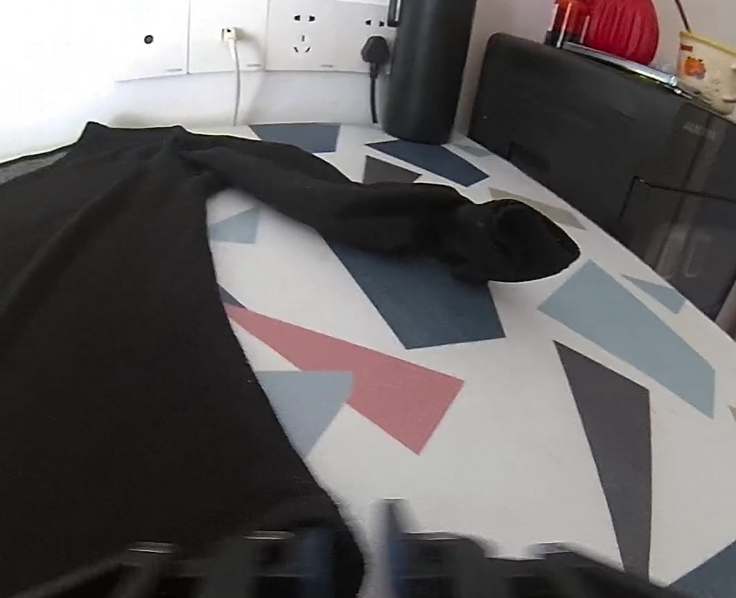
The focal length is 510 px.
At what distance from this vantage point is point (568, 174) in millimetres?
510

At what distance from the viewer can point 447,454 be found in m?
0.203

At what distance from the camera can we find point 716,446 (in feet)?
0.747

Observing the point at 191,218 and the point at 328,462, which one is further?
the point at 191,218

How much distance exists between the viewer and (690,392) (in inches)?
10.34

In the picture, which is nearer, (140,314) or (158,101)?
(140,314)

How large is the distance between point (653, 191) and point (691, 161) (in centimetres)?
6.1

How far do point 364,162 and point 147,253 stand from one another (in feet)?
0.829

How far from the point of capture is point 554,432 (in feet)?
0.726

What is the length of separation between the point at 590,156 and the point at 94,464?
495mm

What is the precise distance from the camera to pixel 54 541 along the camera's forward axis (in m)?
0.141

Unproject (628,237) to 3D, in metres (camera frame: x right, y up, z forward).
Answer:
(0.246, 0.066, 0.453)

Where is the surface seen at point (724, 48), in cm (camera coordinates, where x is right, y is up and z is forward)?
(40.9, 31.3, 45.1)

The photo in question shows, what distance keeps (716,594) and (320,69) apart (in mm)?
609

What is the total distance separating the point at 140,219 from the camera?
0.330m

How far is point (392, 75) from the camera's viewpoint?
56.4 centimetres

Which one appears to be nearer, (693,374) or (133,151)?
(693,374)

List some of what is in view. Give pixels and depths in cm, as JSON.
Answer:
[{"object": "table", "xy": [587, 390], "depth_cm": 25.1}, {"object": "black bottle", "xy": [427, 40], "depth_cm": 51.8}, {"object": "sweater", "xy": [28, 355], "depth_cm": 21.4}, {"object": "black cabinet", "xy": [624, 131], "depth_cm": 43.6}, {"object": "red vase", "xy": [624, 6], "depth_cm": 51.6}]
